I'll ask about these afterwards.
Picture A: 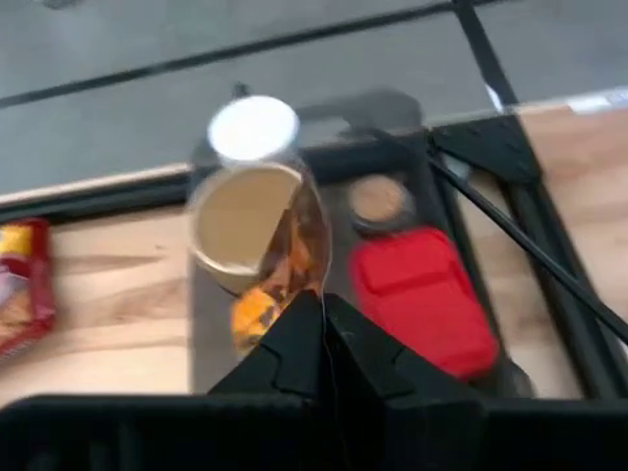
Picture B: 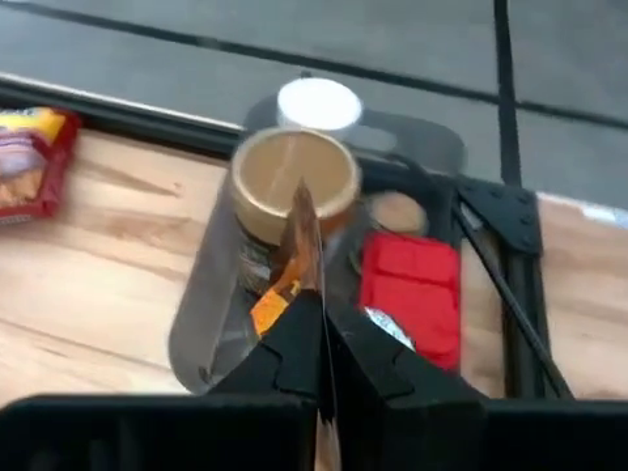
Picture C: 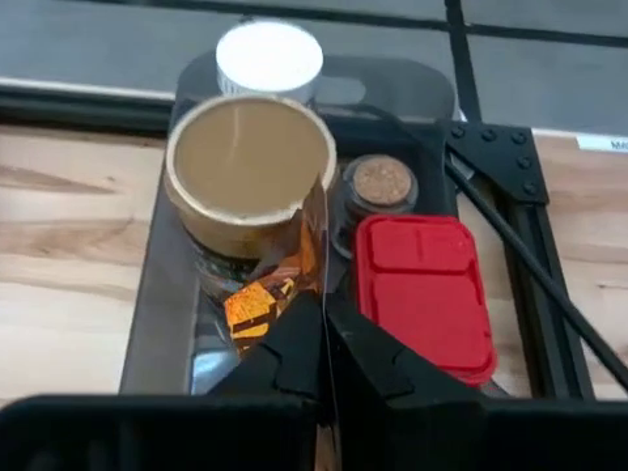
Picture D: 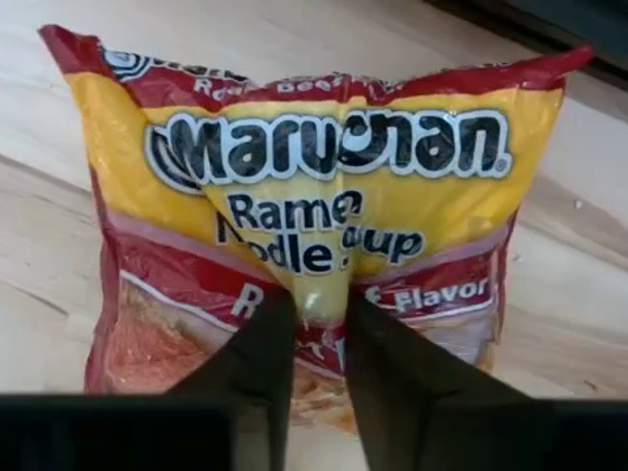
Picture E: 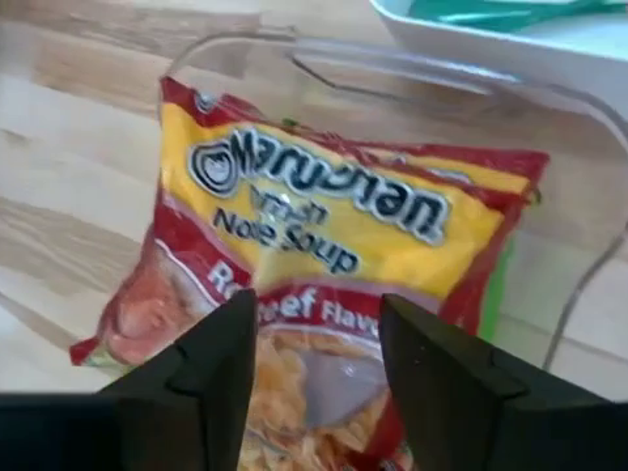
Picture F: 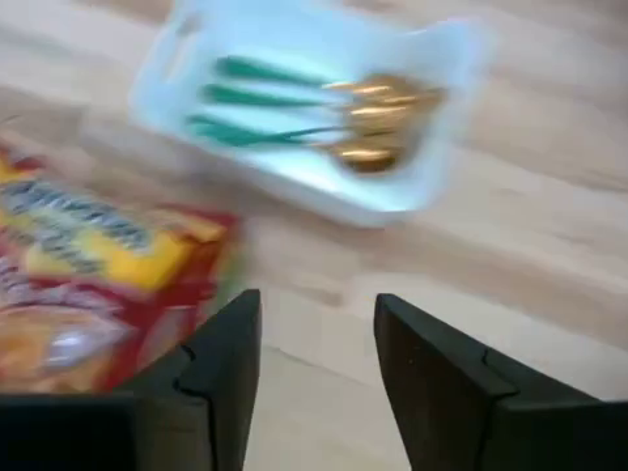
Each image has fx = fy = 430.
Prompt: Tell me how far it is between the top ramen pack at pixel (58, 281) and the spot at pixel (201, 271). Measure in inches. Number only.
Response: 2.9

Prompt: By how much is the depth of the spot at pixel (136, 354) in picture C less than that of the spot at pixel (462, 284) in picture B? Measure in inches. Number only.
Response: 4.0

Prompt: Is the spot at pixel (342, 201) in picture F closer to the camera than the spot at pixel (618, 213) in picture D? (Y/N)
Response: N

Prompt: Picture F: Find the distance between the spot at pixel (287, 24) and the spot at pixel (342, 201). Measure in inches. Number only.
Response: 5.6

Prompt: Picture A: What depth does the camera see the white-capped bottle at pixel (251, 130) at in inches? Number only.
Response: 8.7

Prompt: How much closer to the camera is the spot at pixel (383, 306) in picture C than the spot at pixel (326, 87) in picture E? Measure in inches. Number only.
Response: 3.9

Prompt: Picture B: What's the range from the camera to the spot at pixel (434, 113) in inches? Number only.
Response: 72.4

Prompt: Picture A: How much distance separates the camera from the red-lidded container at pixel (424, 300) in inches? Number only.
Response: 7.6

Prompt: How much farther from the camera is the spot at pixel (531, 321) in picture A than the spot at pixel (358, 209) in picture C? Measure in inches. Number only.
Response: 2.0

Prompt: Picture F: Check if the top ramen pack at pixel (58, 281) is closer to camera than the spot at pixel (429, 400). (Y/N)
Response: N

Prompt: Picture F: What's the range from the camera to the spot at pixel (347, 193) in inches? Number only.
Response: 13.2

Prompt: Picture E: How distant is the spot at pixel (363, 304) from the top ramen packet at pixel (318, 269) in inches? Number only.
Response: 0.7

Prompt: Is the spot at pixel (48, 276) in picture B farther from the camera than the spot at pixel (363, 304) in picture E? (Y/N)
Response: Y

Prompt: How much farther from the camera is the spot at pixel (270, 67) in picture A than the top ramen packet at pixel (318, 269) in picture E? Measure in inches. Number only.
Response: 65.2

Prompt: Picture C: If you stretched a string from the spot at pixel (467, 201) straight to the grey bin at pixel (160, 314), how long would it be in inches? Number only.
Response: 8.0

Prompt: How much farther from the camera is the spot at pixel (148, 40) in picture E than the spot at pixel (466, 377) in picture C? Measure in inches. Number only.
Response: 5.7

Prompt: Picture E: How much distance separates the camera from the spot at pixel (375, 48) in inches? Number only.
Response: 9.9

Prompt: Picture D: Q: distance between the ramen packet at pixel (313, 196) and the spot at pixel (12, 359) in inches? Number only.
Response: 5.5

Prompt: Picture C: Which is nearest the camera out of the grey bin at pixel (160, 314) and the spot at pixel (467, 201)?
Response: grey bin at pixel (160, 314)

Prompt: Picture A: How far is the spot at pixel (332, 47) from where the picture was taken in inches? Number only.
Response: 70.8

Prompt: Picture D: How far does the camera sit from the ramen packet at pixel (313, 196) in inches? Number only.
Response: 3.5

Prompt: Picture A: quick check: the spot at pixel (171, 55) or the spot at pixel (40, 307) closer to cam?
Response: spot at pixel (40, 307)

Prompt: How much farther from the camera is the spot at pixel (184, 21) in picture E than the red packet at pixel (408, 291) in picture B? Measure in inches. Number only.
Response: 3.0

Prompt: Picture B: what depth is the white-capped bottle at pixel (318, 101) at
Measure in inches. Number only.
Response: 9.5

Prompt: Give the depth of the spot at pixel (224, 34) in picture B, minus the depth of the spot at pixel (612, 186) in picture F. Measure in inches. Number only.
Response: 64.2

